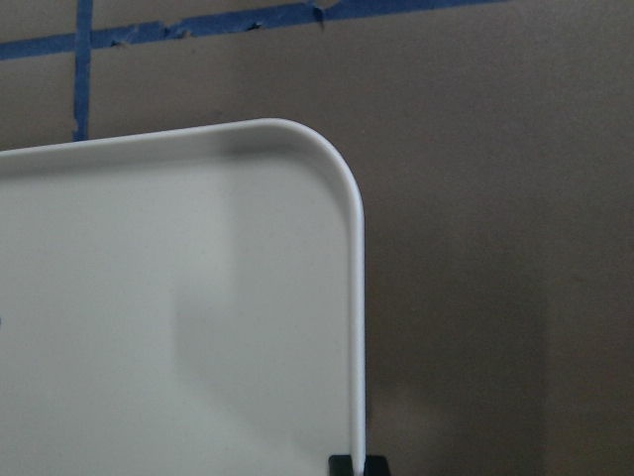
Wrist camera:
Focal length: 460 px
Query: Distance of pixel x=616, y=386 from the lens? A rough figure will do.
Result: 7 inches.
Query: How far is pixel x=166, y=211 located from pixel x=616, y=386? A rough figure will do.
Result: 8 inches.
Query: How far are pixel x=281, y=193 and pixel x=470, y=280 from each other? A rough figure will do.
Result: 3 inches.
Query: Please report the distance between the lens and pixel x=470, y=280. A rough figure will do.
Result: 8 inches.
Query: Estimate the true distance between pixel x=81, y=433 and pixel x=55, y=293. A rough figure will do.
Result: 3 inches.
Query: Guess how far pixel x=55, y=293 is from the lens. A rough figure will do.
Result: 9 inches.
